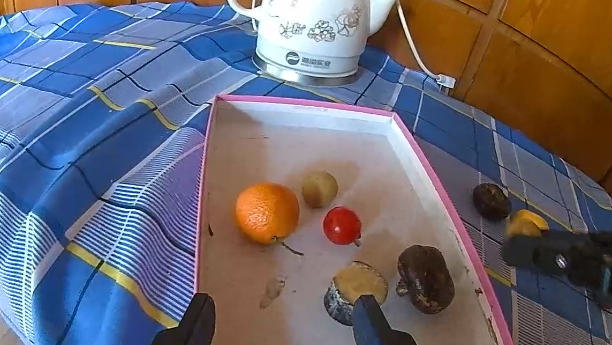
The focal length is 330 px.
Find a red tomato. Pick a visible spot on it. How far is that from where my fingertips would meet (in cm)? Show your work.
Where the fingertips would meet: at (281, 300), depth ≈ 13.1 cm
Red tomato: at (342, 226), depth ≈ 21.4 cm
Ahead = object depth − fingertip depth = 21.4 − 13.1 = 8.3 cm
Right of the fingertips ≈ 4.0 cm
Down from the fingertips ≈ -2.7 cm
Distance = √(ahead² + right² + down²) = √(8.3² + 4.0² + (-2.7)²) = 9.6 cm
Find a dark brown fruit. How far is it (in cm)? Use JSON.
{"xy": [425, 281], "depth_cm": 18.0}
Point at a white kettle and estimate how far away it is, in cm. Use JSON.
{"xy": [316, 15], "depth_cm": 33.8}
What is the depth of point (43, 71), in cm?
37.3
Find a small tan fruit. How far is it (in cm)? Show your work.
Pixel: (318, 185)
Opposite edges: (301, 189), (338, 189)
Size in the image = 338 − 301 = 37 px
True size ≈ 2.7 cm
Distance = focal length × true size / size in the image = 330 × 2.7 / 37 = 24.1 cm
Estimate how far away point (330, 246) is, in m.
0.230
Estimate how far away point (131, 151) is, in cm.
26.3
